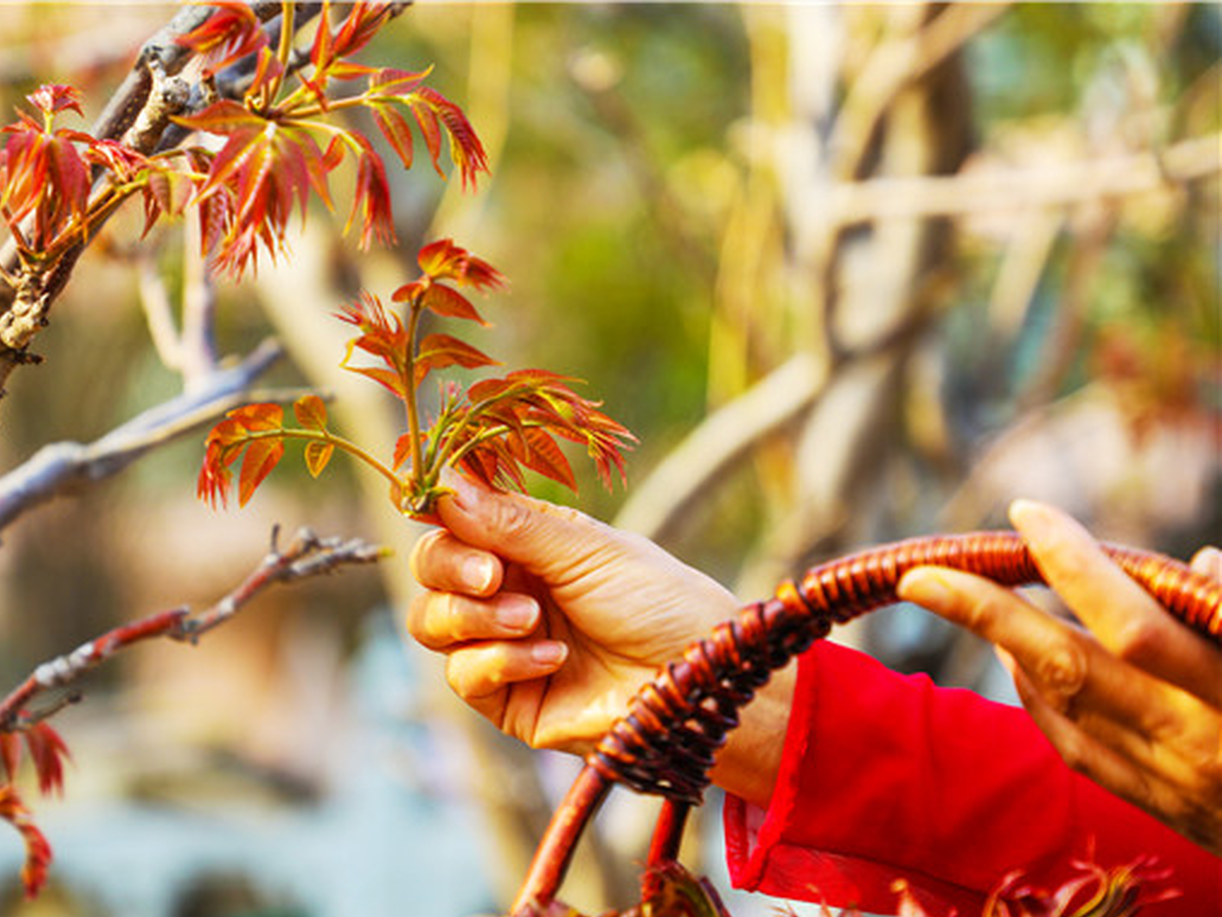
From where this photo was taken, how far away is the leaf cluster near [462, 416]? 84.5 cm
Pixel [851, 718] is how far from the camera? 94.7 cm
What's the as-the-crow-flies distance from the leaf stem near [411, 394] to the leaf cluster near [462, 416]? 3.3 cm
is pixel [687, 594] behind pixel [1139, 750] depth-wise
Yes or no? yes
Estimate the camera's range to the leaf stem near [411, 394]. 81.9 cm
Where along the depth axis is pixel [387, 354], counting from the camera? 83.0 cm
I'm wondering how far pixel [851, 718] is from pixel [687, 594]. 9.3 cm
